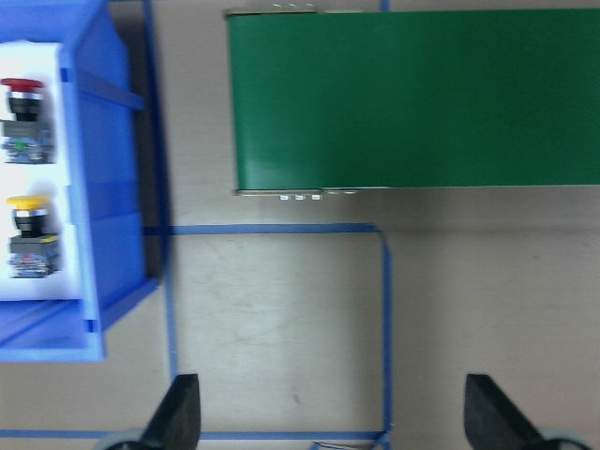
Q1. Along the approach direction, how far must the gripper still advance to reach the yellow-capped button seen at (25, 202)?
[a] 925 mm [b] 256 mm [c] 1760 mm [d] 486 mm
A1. b

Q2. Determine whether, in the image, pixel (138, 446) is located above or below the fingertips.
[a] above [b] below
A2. b

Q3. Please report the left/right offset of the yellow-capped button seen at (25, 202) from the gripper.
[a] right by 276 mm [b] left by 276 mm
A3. b

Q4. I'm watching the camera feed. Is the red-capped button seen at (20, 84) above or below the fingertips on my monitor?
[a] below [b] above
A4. b

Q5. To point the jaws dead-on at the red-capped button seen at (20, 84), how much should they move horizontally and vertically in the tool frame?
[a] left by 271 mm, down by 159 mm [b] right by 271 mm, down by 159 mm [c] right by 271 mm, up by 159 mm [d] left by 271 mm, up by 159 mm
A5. d

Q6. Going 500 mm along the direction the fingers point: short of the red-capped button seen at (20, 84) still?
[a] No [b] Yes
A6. a

